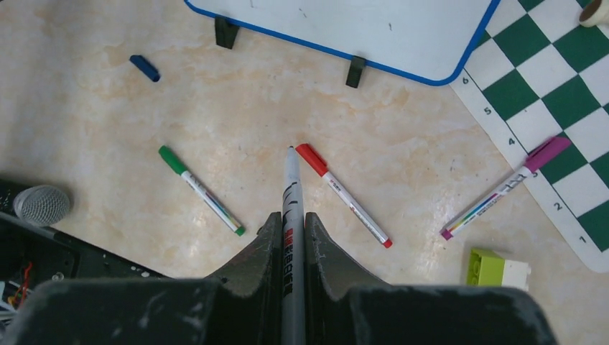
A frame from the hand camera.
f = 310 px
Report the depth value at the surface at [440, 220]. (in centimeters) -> About 31.4 centimeters
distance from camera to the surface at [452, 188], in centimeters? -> About 31.1 centimeters
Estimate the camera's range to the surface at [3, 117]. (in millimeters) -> About 427 millimeters
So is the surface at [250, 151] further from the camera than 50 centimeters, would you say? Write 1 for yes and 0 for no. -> 0
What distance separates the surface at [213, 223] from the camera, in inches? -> About 14.4 inches
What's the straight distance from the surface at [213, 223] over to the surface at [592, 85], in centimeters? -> About 40.6 centimeters
